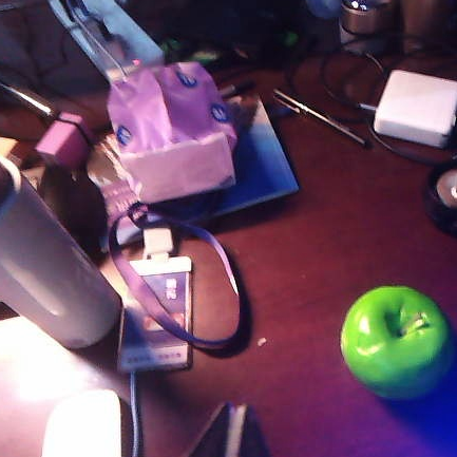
The gripper's remaining advance to be level with the apple near (396, 336) is 191 mm.
The along-axis distance from the fingertips to the pink bag near (169, 114) works out to 370 mm.
The gap from the gripper tips to the purple lanyard near (138, 211) is around 410 mm.
In the photo, the pink bag near (169, 114) is found to the left of the gripper.
The horizontal offset in the image from the tool tip to the apple near (396, 336) is 87 mm right.
